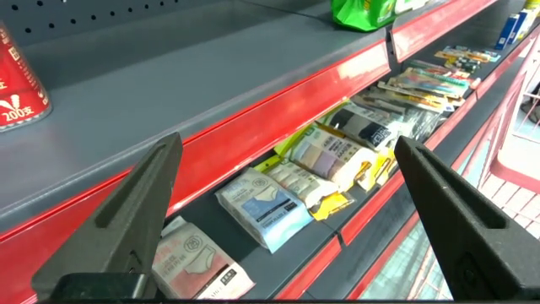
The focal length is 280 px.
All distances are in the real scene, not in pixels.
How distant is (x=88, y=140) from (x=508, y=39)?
1.721m

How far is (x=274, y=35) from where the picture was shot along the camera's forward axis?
13.17 inches

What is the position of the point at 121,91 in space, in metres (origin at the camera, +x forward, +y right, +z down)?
(0.244, -0.131, -0.058)

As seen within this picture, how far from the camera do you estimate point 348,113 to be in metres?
0.780

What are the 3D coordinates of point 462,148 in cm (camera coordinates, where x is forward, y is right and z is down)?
(123.3, 86.5, -3.9)

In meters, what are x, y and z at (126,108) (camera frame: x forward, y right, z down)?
(0.221, -0.113, -0.039)

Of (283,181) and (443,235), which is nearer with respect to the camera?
(443,235)

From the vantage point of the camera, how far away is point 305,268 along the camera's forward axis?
22.21 inches

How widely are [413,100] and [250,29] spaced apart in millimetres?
776

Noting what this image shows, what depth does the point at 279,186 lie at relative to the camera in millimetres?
659

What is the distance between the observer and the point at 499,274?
0.071 m

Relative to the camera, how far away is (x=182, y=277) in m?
0.524

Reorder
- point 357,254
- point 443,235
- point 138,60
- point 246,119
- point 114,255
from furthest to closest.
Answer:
1. point 357,254
2. point 138,60
3. point 246,119
4. point 443,235
5. point 114,255

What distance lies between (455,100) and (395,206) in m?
0.437

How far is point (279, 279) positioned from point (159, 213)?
494 millimetres

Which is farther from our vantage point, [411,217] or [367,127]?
[411,217]

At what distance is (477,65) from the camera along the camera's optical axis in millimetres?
1148

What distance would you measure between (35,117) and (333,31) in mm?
315

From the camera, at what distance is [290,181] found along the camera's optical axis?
2.208 feet

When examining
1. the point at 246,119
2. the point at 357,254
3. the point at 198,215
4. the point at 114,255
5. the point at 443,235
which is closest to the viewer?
the point at 114,255

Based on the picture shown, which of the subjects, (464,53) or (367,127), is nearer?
(367,127)

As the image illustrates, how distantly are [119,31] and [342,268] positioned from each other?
0.883m

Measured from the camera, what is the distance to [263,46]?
12.18 inches
